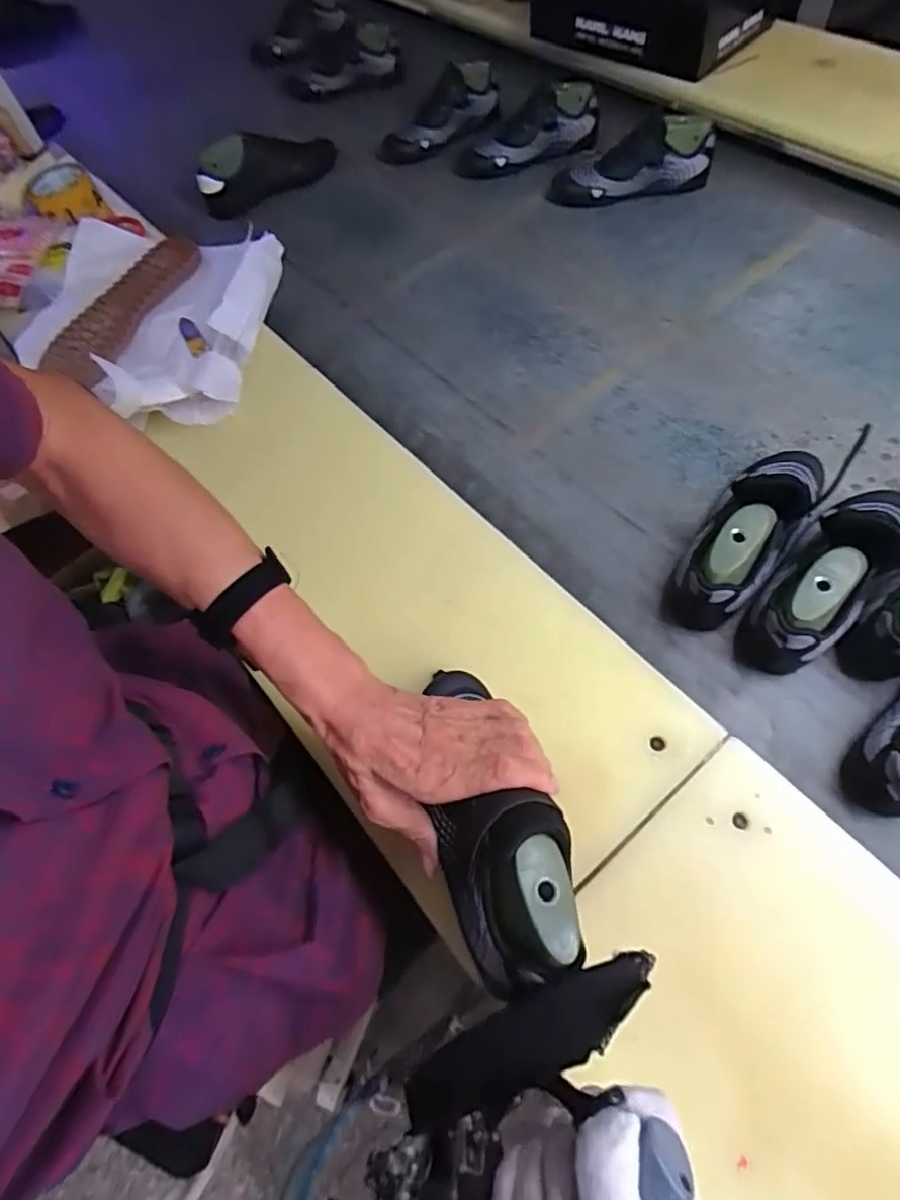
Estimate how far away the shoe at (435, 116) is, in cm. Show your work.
Opposite edges: (487, 61), (399, 165)
Actual span across the line of sight ≈ 22.3 cm
Span in the image = sqrt((487 - 399)^2 + (165 - 61)^2) = 136 px
Focal length ≈ 620 px
Depth = focal length * actual span / span in the image = 620 * 22.3 / 136 = 101.7 cm
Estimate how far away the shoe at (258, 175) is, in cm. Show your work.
Opposite edges: (203, 199), (332, 142)
Actual span across the line of sight ≈ 23.3 cm
Span in the image = sqrt((332 - 203)^2 + (199 - 142)^2) = 141 px
Depth = focal length * actual span / span in the image = 620 * 23.3 / 141 = 102.5 cm
